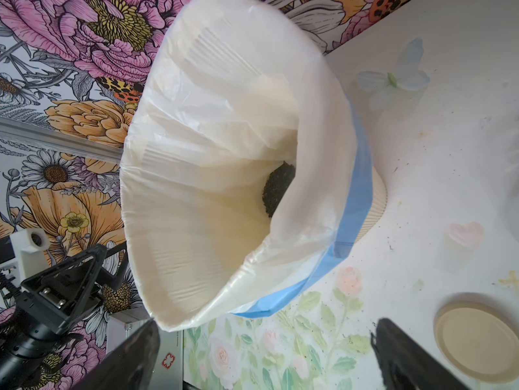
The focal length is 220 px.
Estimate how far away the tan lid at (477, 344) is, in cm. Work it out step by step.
Actual size ≈ 8.2 cm
Endpoints: (456, 366), (504, 318)
Size in pixels = √((504 − 456)² + (366 − 318)²) = 68 px
Depth = focal length × actual size / size in pixels = 220 × 8.2 / 68 = 26.5 cm
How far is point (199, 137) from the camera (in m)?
0.32
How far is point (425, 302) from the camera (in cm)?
31.5
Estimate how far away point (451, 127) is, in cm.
31.5
